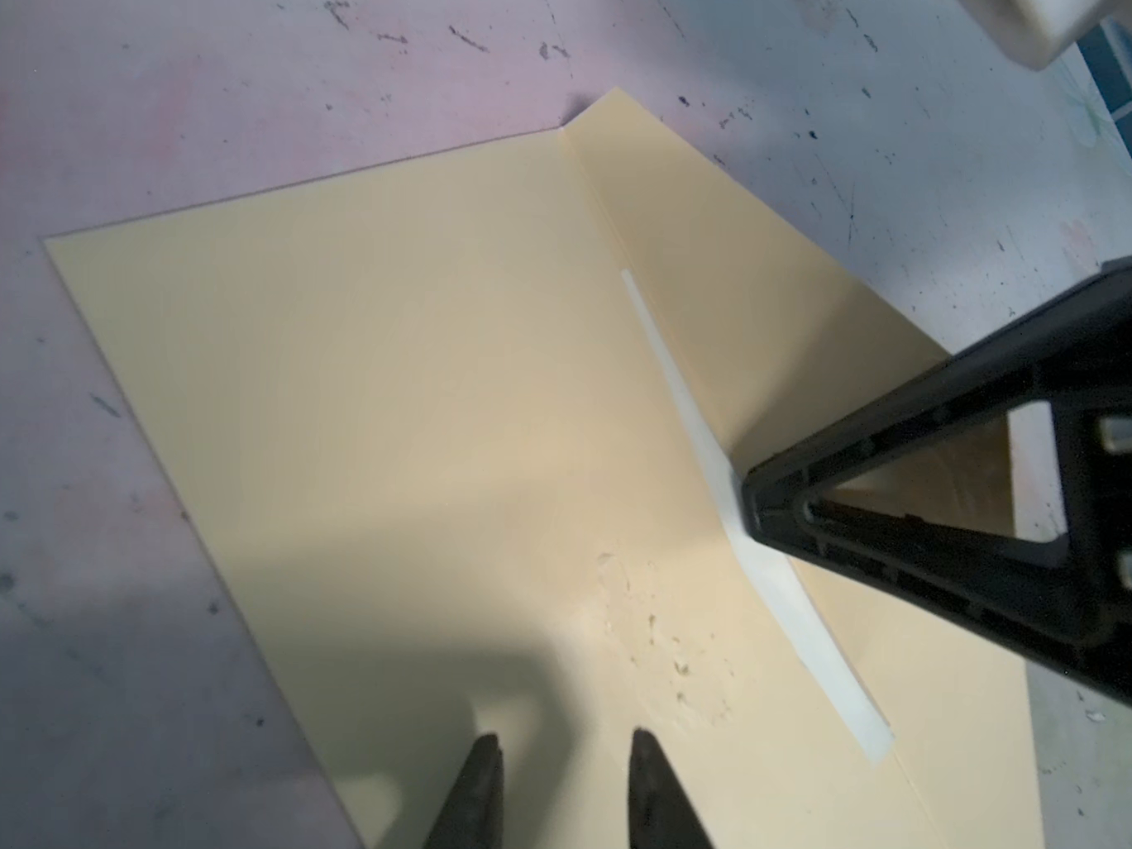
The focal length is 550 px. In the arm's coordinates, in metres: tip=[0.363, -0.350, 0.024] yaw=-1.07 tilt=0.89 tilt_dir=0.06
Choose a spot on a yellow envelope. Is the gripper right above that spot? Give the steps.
Yellow envelope: pixel (377, 340)
Where the gripper would land: (529, 748)
Error right in the picture ≈ -0.034 m
Error up in the picture ≈ 0.070 m
Picture right, in the arm's axes = (cos(yaw), sin(yaw)) = (cos(-1.07), sin(-1.07)) = (0.480, -0.877)
Picture up, in the arm's axes = (-sin(yaw), cos(yaw)) = (0.877, 0.480)
Move = error right · picture right + error up · picture up = -0.034 · (0.480, -0.877) + 0.070 · (0.877, 0.480) = (0.045, 0.063) m
Goal = tip + move = (0.363, -0.350) + (0.045, 0.063) = (0.408, -0.287) m
Distance to move = √(0.045² + 0.063²) = 0.077 m
Lined up (within 0.02 m)? 0.077 ≥ 0.02, so no
